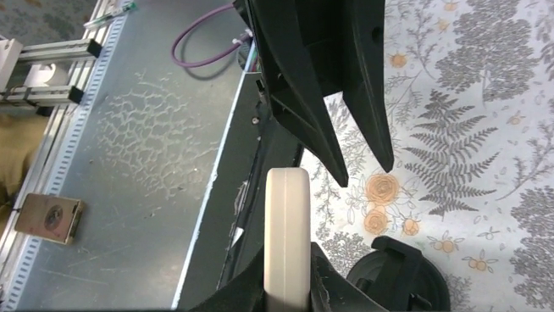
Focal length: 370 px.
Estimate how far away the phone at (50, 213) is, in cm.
65.4
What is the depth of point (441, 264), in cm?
38.6
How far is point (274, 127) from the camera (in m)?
0.52
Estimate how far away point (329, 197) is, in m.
0.46
